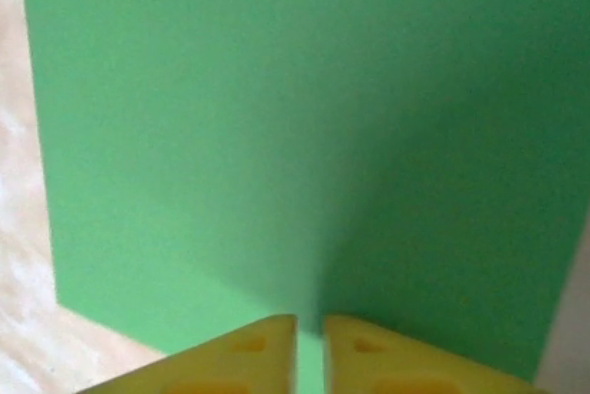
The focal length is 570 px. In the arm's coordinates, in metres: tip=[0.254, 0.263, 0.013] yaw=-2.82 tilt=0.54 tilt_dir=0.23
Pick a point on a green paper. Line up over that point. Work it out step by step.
Green paper: pixel (338, 16)
Going straight down, the gripper lands at: (323, 328)
Error right in the picture: about 0.002 m
Error up in the picture: about 0.054 m
Picture right, in the arm's axes = (cos(yaw), sin(yaw)) = (cos(-2.82), sin(-2.82)) = (-0.949, -0.316)
Picture up, in the arm's axes = (-sin(yaw), cos(yaw)) = (0.316, -0.949)
Move = error right * picture right + error up * picture up = 0.002 * (-0.949, -0.316) + 0.054 * (0.316, -0.949) = (0.015, -0.052) m
New position = tip + move = (0.254, 0.263) + (0.015, -0.052) = (0.269, 0.211) m
Length of the move = sqrt(0.015^2 + (-0.052)^2) = 0.054 m
Lined up before moving (within 0.02 m)? 0.054 >= 0.02, so no
